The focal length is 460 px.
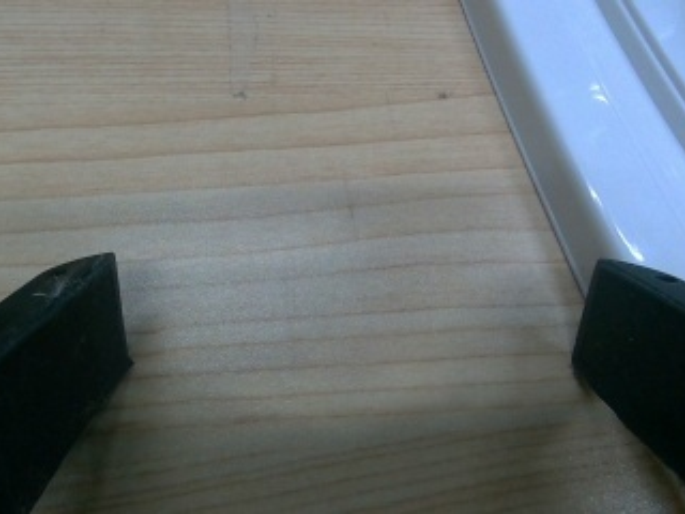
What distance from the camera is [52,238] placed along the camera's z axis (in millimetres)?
100

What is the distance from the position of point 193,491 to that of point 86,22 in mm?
131

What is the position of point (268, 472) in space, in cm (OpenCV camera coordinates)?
(-1.4, 4.0, 8.5)

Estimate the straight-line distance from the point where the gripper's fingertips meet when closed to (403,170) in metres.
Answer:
0.031

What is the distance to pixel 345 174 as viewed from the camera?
0.374 ft

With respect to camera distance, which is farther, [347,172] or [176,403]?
[347,172]

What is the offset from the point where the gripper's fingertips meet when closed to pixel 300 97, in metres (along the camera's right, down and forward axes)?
(-0.012, -0.049, 0.010)

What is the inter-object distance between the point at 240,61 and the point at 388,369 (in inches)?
3.63

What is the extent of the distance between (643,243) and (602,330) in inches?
1.71

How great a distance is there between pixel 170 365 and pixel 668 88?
0.486 ft

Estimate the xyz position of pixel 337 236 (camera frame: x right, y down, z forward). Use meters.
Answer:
(-0.001, -0.005, 0.107)

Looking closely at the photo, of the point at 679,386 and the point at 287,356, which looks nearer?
the point at 679,386

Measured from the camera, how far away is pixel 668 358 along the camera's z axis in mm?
68

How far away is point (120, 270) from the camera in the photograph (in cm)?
9.9

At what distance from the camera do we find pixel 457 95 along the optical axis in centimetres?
12.8

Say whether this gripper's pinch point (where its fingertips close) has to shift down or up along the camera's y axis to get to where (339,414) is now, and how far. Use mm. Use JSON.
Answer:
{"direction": "down", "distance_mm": 24}

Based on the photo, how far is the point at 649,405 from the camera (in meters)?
0.071

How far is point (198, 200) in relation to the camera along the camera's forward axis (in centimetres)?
10.8

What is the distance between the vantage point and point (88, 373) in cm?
6.9

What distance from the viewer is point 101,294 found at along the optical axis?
0.237 ft

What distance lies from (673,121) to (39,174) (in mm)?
163

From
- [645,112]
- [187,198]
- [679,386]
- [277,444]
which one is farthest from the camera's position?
[645,112]

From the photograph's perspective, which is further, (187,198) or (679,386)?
(187,198)

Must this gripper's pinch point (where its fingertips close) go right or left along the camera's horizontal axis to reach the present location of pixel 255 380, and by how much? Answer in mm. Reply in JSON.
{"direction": "left", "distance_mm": 19}

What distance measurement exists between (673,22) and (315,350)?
146mm

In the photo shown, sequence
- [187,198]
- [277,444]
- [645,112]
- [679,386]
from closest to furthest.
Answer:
1. [679,386]
2. [277,444]
3. [187,198]
4. [645,112]

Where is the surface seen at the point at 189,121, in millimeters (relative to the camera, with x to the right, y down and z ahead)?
(-40, -35, 117)
